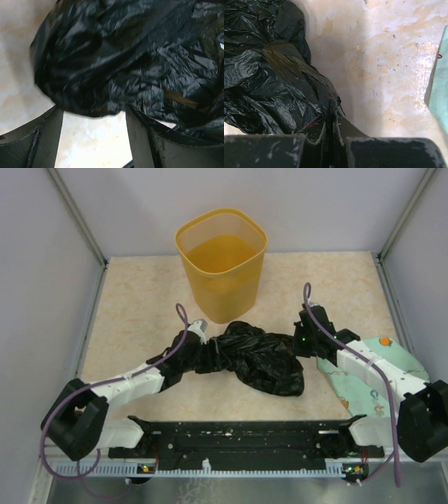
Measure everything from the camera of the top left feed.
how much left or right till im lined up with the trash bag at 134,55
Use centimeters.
right: 3.7 cm

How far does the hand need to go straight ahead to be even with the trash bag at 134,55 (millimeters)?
35 mm

